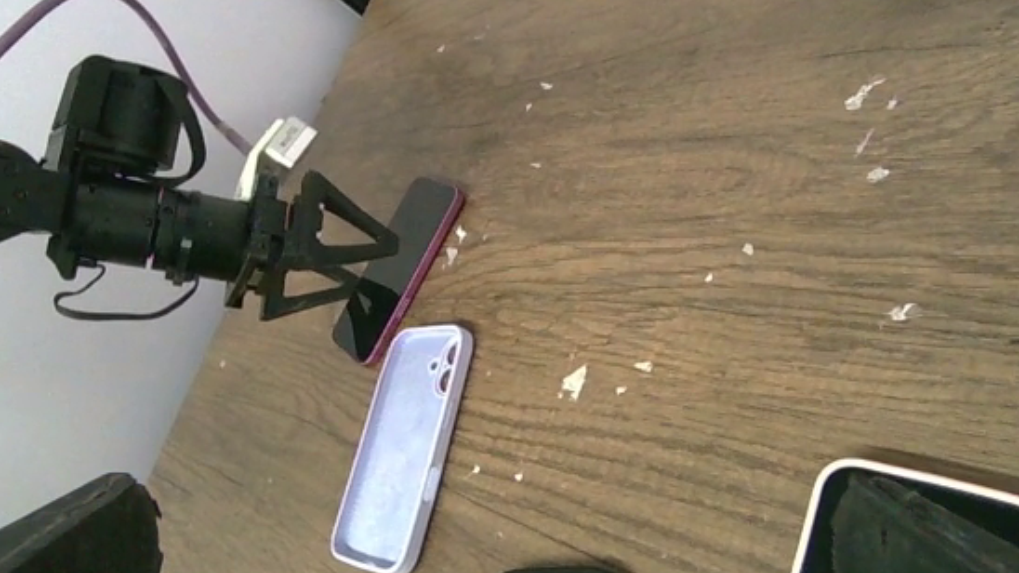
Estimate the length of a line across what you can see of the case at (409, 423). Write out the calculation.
Real span ≈ 15.4 cm
Edges: (368, 570), (438, 325)
Apparent span = √((438 - 368)² + (570 - 325)²) = 255 px
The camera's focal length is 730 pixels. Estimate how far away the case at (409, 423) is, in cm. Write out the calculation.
Distance from the camera = focal length × real span / apparent span = 730 × 15.4 / 255 = 44.1 cm
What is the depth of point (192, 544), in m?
0.597
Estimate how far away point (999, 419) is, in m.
0.244
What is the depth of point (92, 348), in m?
0.745
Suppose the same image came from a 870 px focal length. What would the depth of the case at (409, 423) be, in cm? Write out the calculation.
Distance from the camera = focal length × real span / apparent span = 870 × 15.4 / 255 = 52.5 cm
